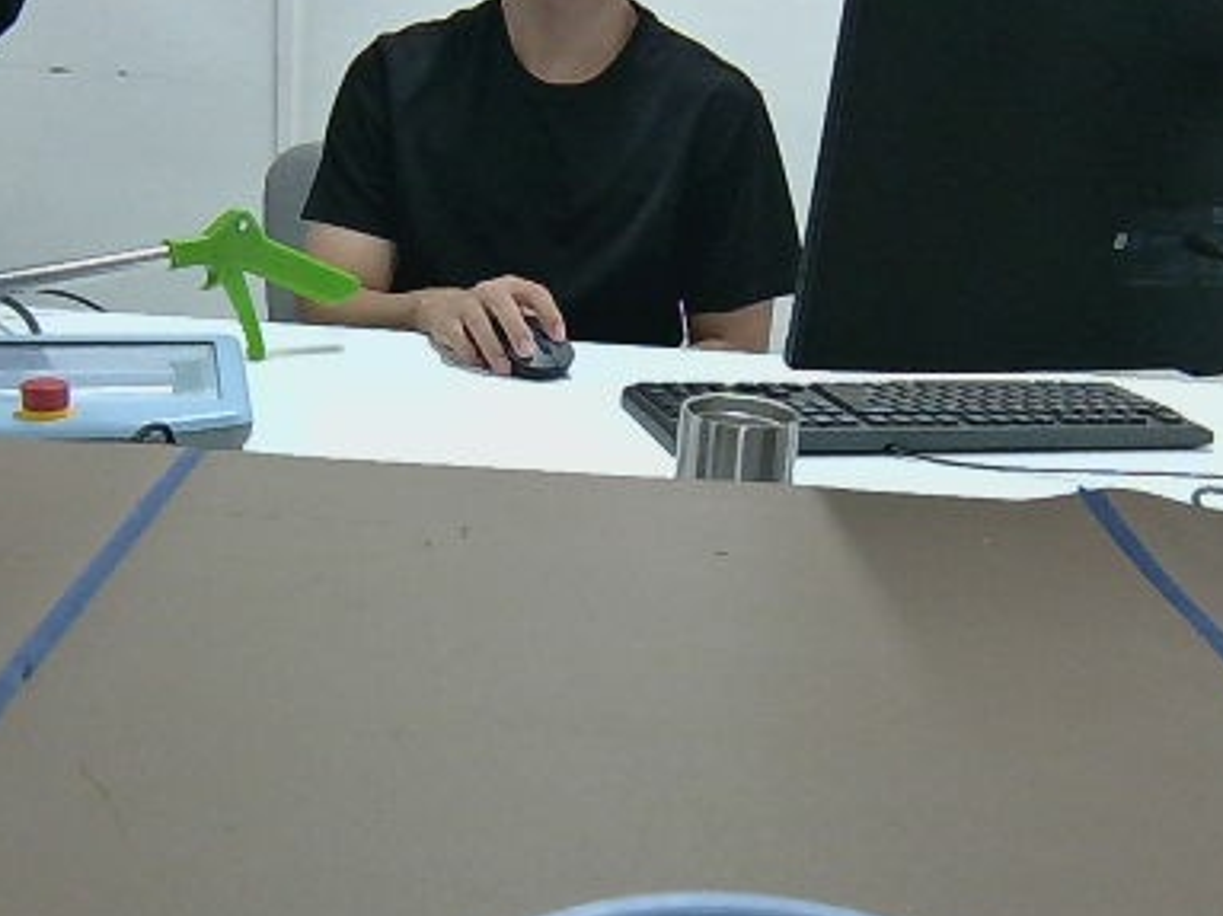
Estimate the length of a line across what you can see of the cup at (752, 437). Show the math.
Physical size ≈ 5.6 cm
Edge pixels: (678, 437), (796, 437)
Size in the image = 796 - 678 = 118 px
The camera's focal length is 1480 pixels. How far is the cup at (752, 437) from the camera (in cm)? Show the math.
Depth = focal length * physical size / size in the image = 1480 * 5.6 / 118 = 70.2 cm
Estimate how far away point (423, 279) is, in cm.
146.1
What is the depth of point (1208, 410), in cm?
121.7
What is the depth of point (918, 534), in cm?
61.7
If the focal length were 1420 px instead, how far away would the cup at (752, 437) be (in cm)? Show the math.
Depth = focal length * physical size / size in the image = 1420 * 5.6 / 118 = 67.4 cm
